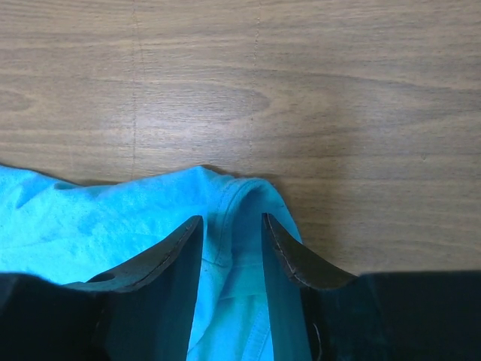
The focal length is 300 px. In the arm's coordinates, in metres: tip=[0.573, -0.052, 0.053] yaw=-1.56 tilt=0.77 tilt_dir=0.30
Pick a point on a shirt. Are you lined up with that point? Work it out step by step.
Shirt: at (112, 217)
Spot straight below the gripper: (231, 221)
Error right in the picture ≈ -0.076 m
Error up in the picture ≈ -0.004 m
Picture right, in the arm's axes = (cos(yaw), sin(yaw)) = (cos(-1.56), sin(-1.56)) = (0.011, -1.000)
Picture up, in the arm's axes = (-sin(yaw), cos(yaw)) = (1.000, 0.011)
Move = error right × picture right + error up × picture up = -0.076 × (0.011, -1.000) + (-0.004) × (1.000, 0.011) = (-0.005, 0.076) m
New position = tip + move = (0.573, -0.052) + (-0.005, 0.076) = (0.568, 0.024) m
Length of the move = √((-0.005)² + 0.076²) = 0.076 m
Lined up (within 0.02 m)? 0.076 ≥ 0.02, so no
